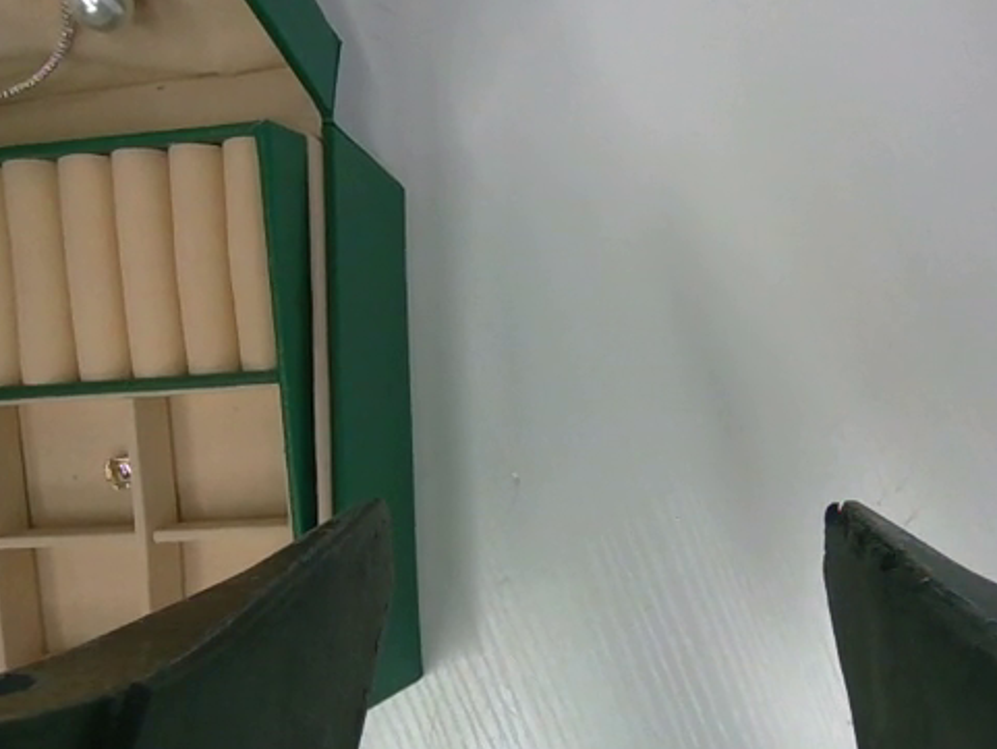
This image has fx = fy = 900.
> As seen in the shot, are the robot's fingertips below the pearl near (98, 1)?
yes
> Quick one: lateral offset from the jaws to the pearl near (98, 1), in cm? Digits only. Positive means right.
-13.0
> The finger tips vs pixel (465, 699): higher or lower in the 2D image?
higher
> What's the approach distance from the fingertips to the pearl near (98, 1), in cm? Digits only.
14.5
